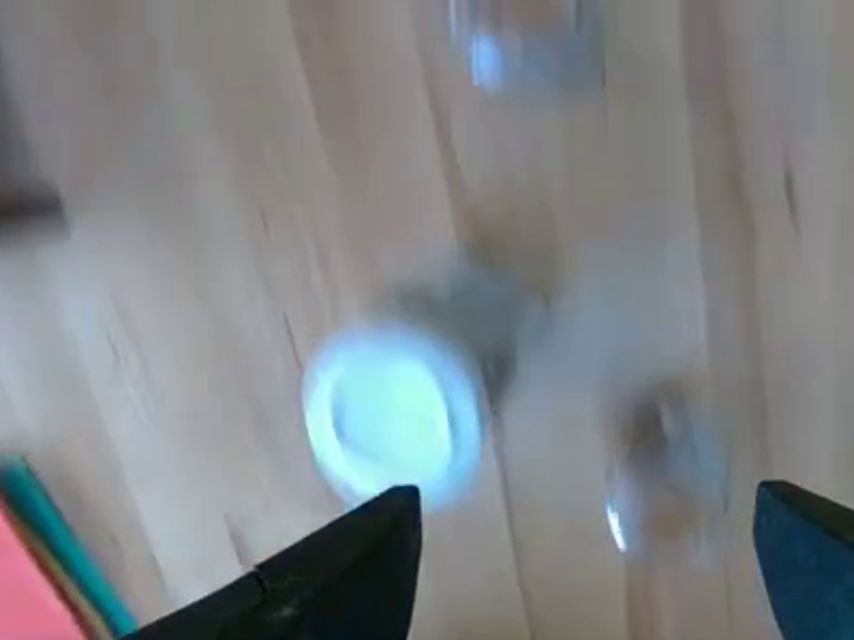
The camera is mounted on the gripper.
The approach depth from the fingertips to the white lid is about six centimetres.
The white lid lies to the gripper's left.
